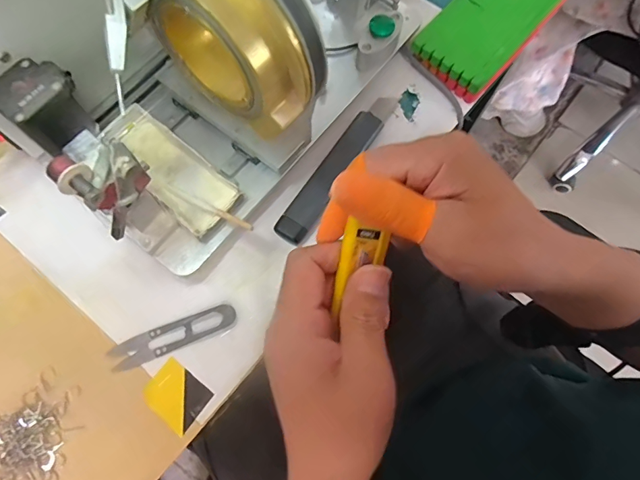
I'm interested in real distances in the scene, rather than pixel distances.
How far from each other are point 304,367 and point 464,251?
100 mm

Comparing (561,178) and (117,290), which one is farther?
(561,178)

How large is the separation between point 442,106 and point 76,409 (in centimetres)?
41.5

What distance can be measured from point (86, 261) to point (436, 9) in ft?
1.397

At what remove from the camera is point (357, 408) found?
21.8cm

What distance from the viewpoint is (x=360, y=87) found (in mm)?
409

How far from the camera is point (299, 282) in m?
0.232

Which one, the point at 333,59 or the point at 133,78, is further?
the point at 333,59

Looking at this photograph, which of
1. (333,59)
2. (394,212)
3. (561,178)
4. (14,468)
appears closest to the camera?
(394,212)

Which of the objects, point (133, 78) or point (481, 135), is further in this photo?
point (481, 135)

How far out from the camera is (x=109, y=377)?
330mm

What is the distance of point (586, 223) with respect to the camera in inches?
48.08

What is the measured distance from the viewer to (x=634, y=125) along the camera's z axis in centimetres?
109.8

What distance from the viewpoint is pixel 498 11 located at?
0.423 metres

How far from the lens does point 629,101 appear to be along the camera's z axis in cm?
109.3

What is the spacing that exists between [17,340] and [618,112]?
1.362m

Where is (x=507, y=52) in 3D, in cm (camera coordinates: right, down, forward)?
(18.0, -18.0, 40.7)

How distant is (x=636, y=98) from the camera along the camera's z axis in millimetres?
1075

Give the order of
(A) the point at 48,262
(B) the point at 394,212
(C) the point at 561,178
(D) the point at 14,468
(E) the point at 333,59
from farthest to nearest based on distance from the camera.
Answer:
(C) the point at 561,178 > (E) the point at 333,59 > (A) the point at 48,262 > (D) the point at 14,468 > (B) the point at 394,212

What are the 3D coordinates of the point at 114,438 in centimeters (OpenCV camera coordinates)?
(-15.5, 15.0, 32.0)

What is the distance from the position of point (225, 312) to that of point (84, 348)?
4.53 inches

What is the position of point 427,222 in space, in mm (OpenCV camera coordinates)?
(54, -9, 212)

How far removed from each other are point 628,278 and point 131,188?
315mm
